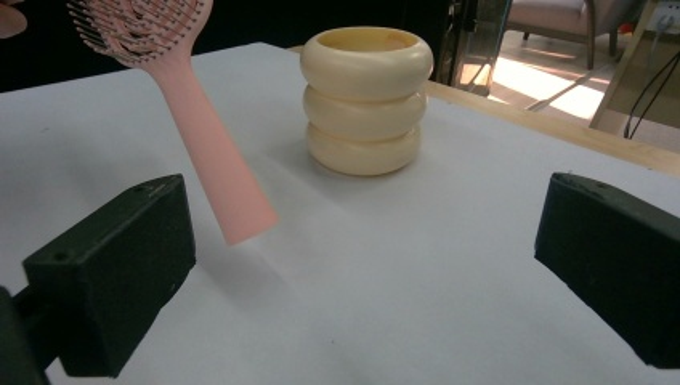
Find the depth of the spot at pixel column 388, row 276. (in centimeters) Approximately 20.8 cm.
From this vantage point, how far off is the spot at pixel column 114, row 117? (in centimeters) The depth is 38.5 cm.
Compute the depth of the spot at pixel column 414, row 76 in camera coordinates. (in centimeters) 24.5 cm or so.
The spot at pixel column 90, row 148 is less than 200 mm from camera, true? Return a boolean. false
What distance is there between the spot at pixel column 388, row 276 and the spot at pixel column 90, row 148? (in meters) Close to 0.309 m.
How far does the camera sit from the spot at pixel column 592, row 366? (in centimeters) Close to 16.3 cm.
